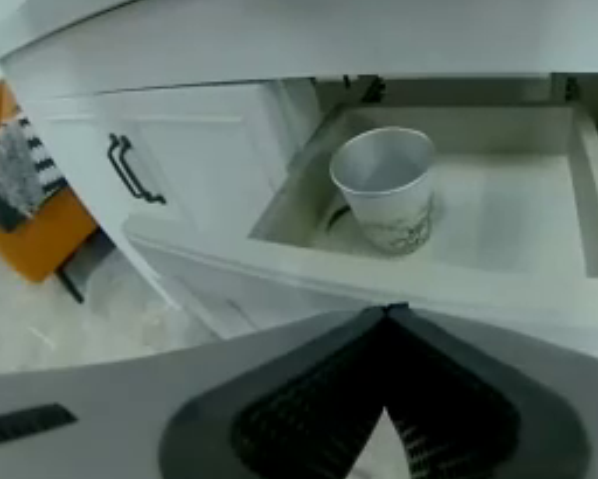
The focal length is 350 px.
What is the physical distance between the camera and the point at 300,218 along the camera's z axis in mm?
312

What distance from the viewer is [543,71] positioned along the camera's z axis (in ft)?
0.55

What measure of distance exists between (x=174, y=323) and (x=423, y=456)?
1015mm

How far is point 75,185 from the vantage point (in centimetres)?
76.4

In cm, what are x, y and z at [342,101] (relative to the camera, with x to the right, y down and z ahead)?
(4.5, -15.5, 37.4)

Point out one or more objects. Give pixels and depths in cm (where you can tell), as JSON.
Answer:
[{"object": "white printed paper cup", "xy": [384, 188]}, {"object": "drawer", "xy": [545, 223], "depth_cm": 24.9}]

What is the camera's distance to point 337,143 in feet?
1.14

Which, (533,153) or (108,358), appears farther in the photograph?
(108,358)

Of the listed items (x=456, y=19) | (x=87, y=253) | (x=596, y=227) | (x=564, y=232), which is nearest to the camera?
(x=456, y=19)

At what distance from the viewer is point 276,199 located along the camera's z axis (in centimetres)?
29.7

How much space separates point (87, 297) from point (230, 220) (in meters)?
0.95

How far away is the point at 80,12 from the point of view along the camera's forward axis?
0.28 m

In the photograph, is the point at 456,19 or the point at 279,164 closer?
the point at 456,19

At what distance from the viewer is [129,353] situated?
100.0cm

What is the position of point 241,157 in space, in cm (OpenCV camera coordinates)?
(-6.5, -8.8, 38.6)

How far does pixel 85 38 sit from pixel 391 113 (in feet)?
1.23

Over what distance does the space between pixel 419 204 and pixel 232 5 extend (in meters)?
0.21

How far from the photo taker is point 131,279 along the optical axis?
1.19m
